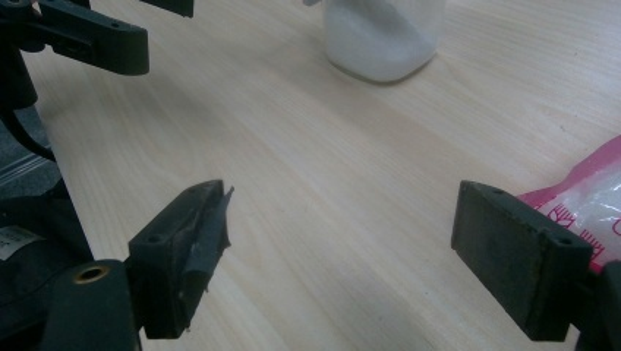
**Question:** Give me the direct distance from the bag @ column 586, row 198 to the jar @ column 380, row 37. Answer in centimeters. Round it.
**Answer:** 14

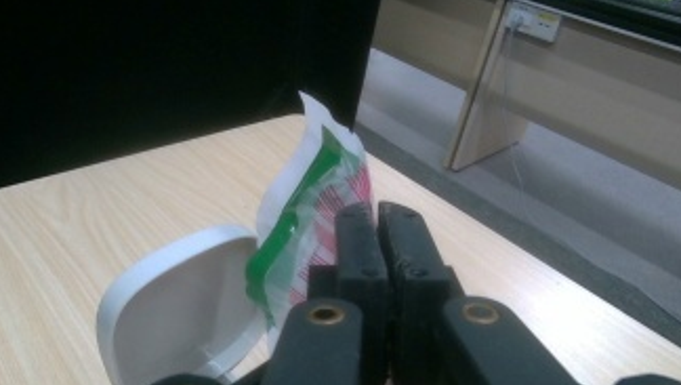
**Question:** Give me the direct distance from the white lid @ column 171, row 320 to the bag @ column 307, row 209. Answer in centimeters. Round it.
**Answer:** 8

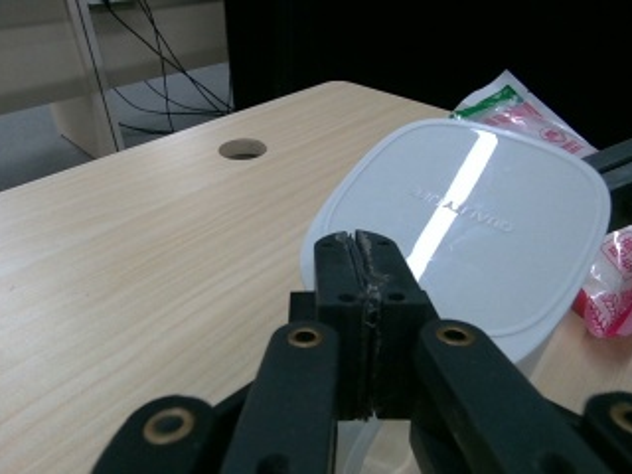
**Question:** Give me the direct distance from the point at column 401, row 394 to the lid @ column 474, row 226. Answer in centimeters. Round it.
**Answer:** 7

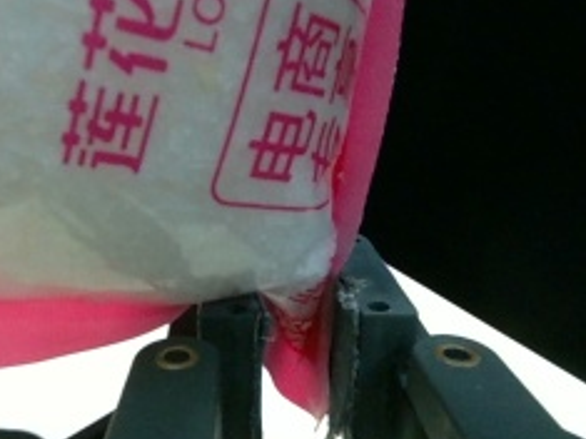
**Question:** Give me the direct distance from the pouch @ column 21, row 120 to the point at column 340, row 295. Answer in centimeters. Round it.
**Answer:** 5

